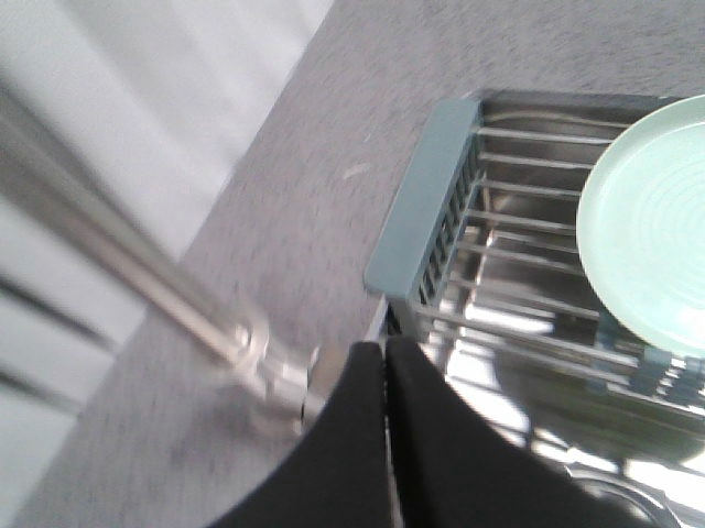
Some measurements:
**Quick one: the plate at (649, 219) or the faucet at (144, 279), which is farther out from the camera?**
The plate lies farther out.

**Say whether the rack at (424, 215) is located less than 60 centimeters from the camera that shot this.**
Yes

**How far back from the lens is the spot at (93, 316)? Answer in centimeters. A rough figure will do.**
Depth: 41 centimeters.

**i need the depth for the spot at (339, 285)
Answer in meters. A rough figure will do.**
0.40 meters from the camera.

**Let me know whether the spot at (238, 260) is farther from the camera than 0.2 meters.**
Yes

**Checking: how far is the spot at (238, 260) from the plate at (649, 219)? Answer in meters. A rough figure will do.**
Roughly 0.31 meters in a straight line.

